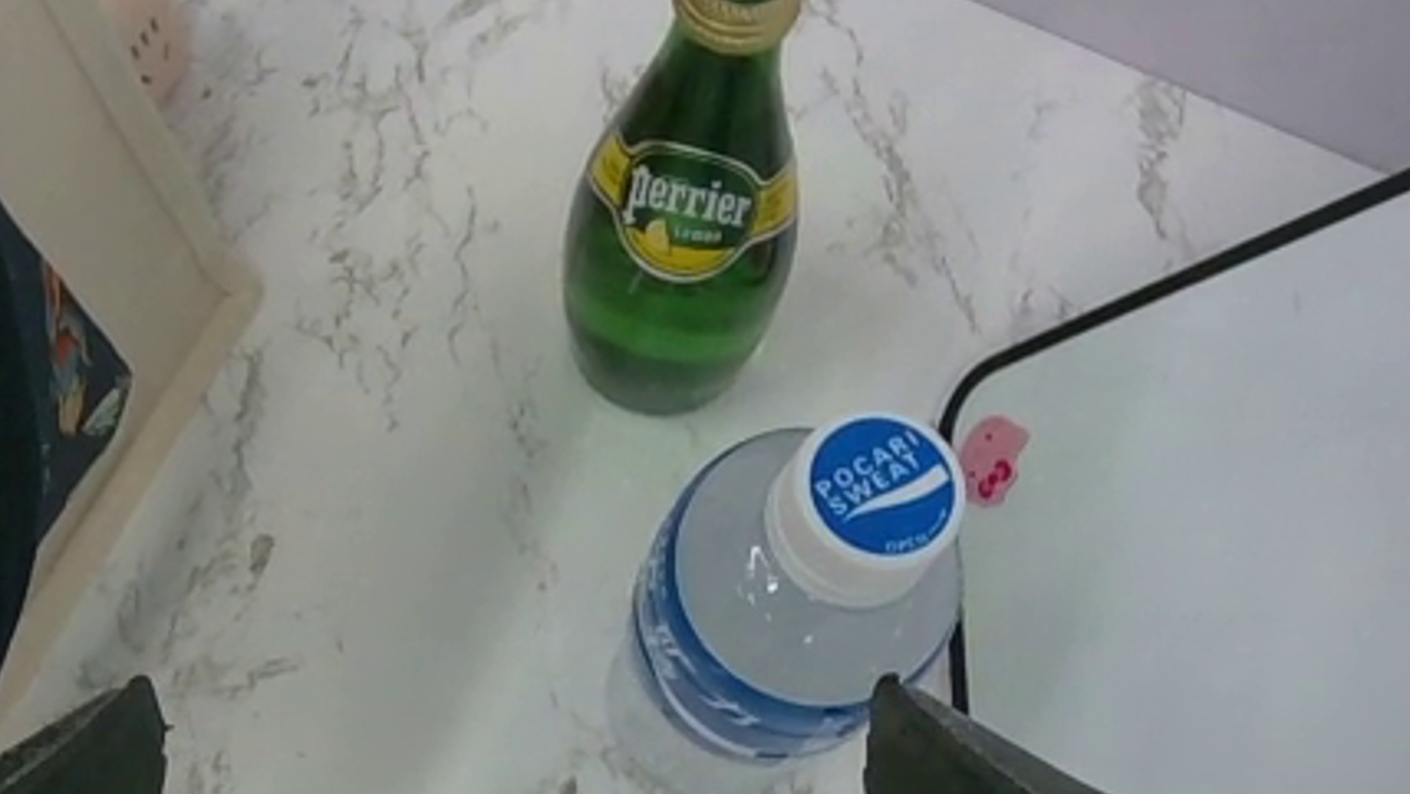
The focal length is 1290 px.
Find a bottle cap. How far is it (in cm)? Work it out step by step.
Pixel: (868, 499)
Endpoints: (793, 579), (935, 436)
Size in the image = √((935 - 793)² + (579 - 436)²) = 202 px
Actual size ≈ 3.4 cm
Depth = focal length × actual size / size in the image = 1290 × 3.4 / 202 = 21.7 cm
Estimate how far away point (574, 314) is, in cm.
40.0
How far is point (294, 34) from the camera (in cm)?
48.8
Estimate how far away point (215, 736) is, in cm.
40.9
